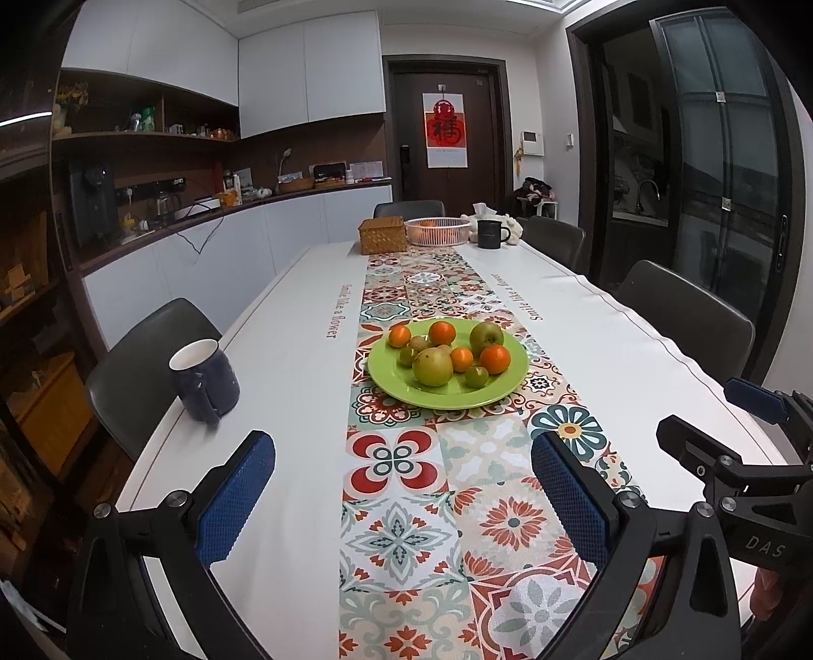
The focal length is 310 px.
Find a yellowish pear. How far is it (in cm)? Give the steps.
Location: (432, 366)
Opposite edges: (412, 370), (452, 364)
Span in pixels = sqrt((452 - 412)**2 + (370 - 364)**2) = 40 px
True span ~ 4.9 cm
Depth = focal length * true span / span in pixels = 310 * 4.9 / 40 = 38.0 cm
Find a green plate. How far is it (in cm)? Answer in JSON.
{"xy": [501, 394], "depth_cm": 34.8}
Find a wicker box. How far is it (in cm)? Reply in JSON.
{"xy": [382, 235], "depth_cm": 101.9}
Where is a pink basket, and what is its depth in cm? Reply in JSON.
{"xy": [437, 231], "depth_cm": 104.5}
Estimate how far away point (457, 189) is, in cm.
235.9
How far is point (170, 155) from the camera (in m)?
1.229
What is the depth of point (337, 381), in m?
0.430
